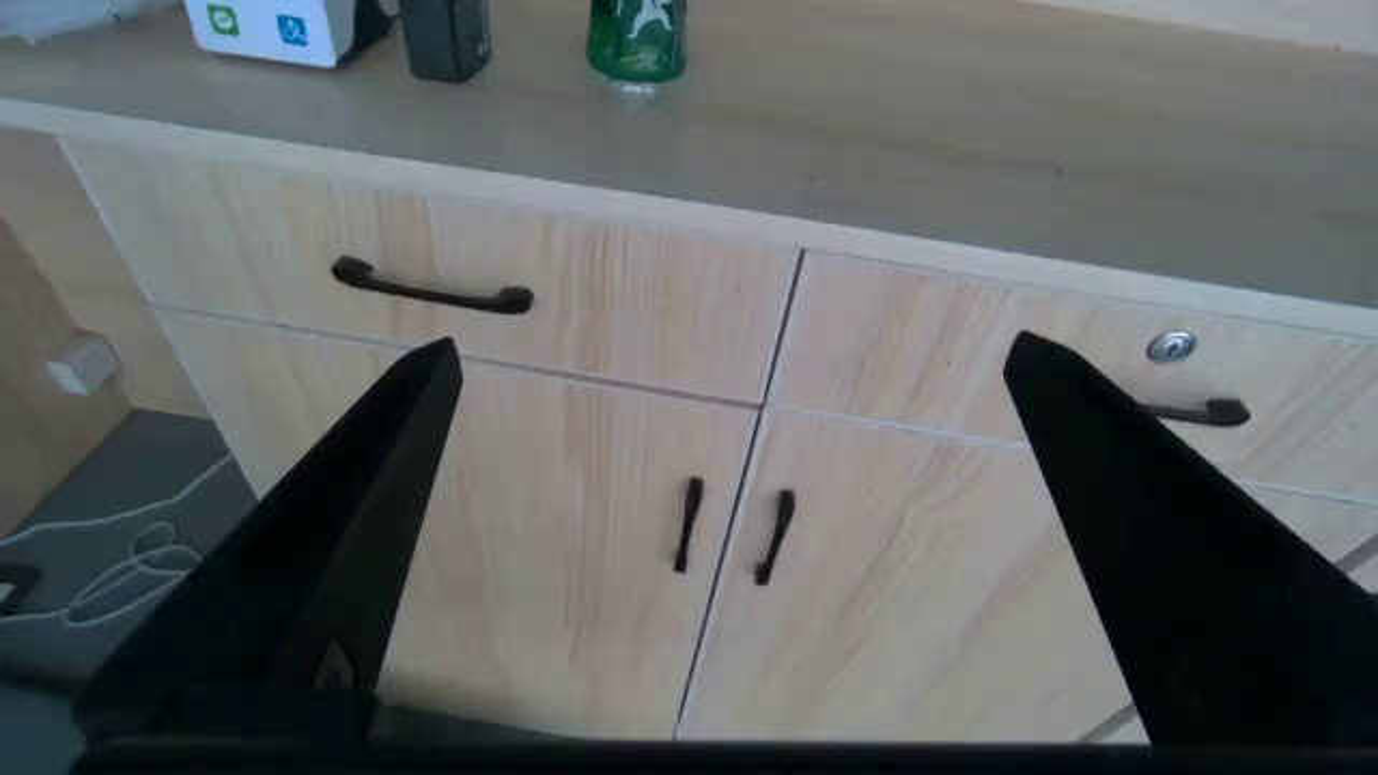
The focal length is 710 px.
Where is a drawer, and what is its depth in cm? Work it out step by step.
Position in the image: (657, 311)
Edges: (106, 217), (777, 327)
Size in the image = √((777 − 106)² + (327 − 217)²) = 680 px
Physical size ≈ 42.8 cm
Distance = focal length × physical size ÷ size in the image = 710 × 42.8 ÷ 680 = 44.7 cm
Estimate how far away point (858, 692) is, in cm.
84.3
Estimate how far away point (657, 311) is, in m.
0.433
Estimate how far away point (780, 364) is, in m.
0.456
